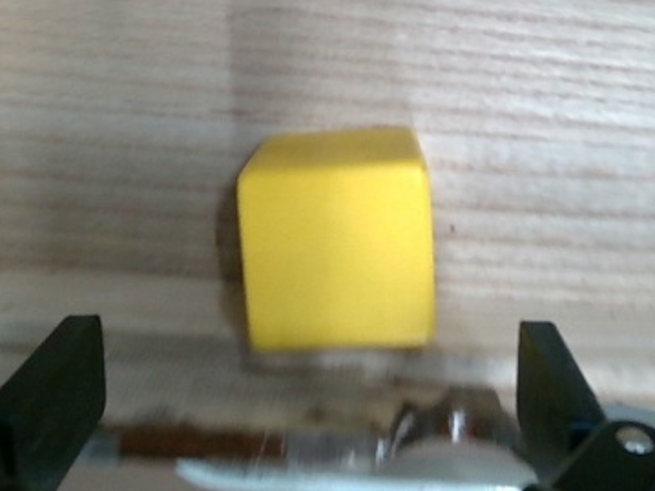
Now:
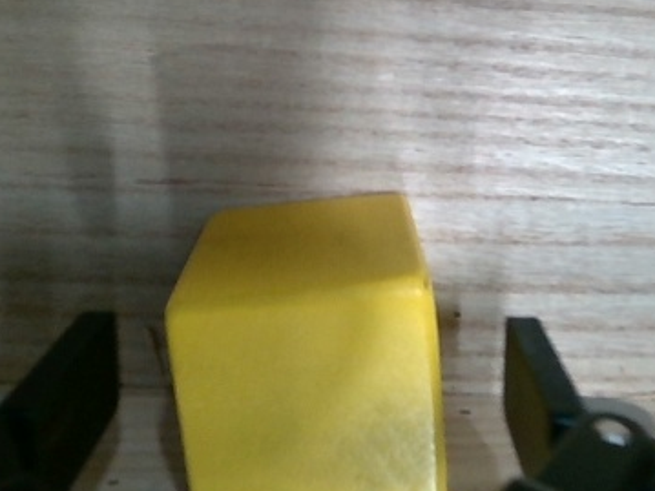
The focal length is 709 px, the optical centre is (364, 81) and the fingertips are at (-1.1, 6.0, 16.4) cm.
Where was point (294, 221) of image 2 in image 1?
[329, 138]
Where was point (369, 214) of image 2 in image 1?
[385, 135]
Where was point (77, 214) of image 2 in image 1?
[163, 134]
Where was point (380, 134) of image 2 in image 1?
[396, 81]
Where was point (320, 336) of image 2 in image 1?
[346, 201]
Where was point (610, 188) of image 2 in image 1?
[574, 131]
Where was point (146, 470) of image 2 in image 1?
[211, 321]
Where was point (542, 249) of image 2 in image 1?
[520, 178]
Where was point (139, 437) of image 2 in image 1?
[205, 304]
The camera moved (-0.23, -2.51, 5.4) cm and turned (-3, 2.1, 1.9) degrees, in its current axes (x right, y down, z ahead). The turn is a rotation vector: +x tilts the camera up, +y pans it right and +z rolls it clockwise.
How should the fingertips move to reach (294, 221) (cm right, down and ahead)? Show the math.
Same point in image 1: (329, 138)
Lens distortion: small
Corrected for the turn = (329, 138) rotated by (3, -2.1, -1.9) degrees = (304, 102)
Disparity in y = 102 - 221 = -119 px
Pixels from centre = 102 - 81 = 21 px
Depth = (focal length * move down - pixels from centre * move ahead) / disparity = (709 * (-2.51) - 21 * 5.4) / (-119) = (-1779.59 - 113.4) / (-119) = -1892.99 / (-119) = 15.9 cm
Right of the camera = (x - centre x) * depth / focal length = (294 - 364) * 15.9 / 709 = -1.6 cm
Down from the camera = (y - centre y) * depth / focal length = (221 - 81) * 15.9 / 709 = 3.1 cm
Offset = (right, down, depth) - fingertips = (-1.6, 3.1, 15.9) - (-1.1, 6.0, 16.4) = (-0.5, -2.9, -0.5) cm
Would the fingertips close on that exact spot? no
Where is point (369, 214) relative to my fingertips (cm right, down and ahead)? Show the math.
Same point in image 1: (385, 135)
Lens distortion: small
Corrected for the turn = (385, 135) rotated by (3, -2.1, -1.9) degrees = (360, 97)
Disparity in y = 97 - 214 = -117 px
Pixels from centre = 97 - 81 = 16 px
Depth = (focal length * move down - pixels from centre * move ahead) / disparity = (709 * (-2.51) - 16 * 5.4) / (-117) = (-1779.59 - 86.4) / (-117) = -1865.99 / (-117) = 15.9 cm
Right of the camera = (x - centre x) * depth / focal length = (369 - 364) * 15.9 / 709 = 0.1 cm
Down from the camera = (y - centre y) * depth / focal length = (214 - 81) * 15.9 / 709 = 3.0 cm
Offset = (right, down, depth) - fingertips = (0.1, 3.0, 15.9) - (-1.1, 6.0, 16.4) = (1.2, -3.0, -0.5) cm
Would the fingertips close on that exact spot? no
